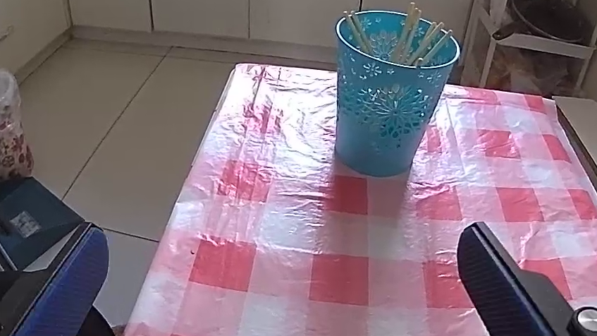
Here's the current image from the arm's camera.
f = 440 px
length of the blue cutwork holder:
7.7 inches
the blue cutwork holder depth value:
16.5 inches
the blue cutwork holder width, estimated:
4.5 inches
